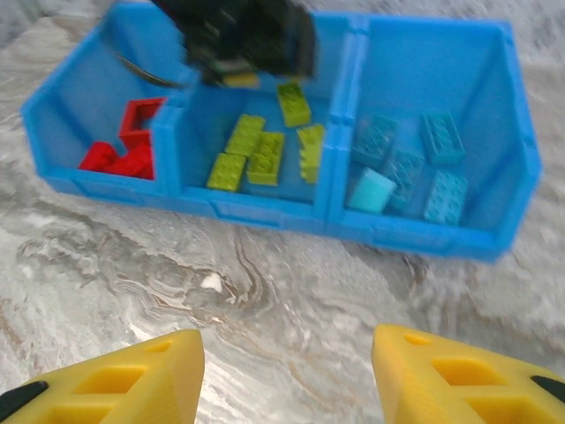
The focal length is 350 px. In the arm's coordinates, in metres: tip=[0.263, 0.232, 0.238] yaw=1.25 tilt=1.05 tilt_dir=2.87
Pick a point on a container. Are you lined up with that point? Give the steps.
Container: at (264, 212)
Where the gripper would land if lowered vertically: (310, 414)
Gap right in the picture ≈ -0.033 m
Gap up in the picture ≈ 0.160 m
Picture right, in the arm's axes = (cos(yaw), sin(yaw)) = (cos(1.25), sin(1.25)) = (0.315, 0.949)
Picture up, in the arm's axes = (-sin(yaw), cos(yaw)) = (-0.949, 0.315)
Move = gap right × picture right + gap up × picture up = -0.033 × (0.315, 0.949) + 0.160 × (-0.949, 0.315) = (-0.162, 0.019) m
New position = tip + move = (0.263, 0.232) + (-0.162, 0.019) = (0.101, 0.251) m
Distance to move = √((-0.162)² + 0.019²) = 0.163 m
Lined up (within 0.02 m)? 0.163 ≥ 0.02, so no
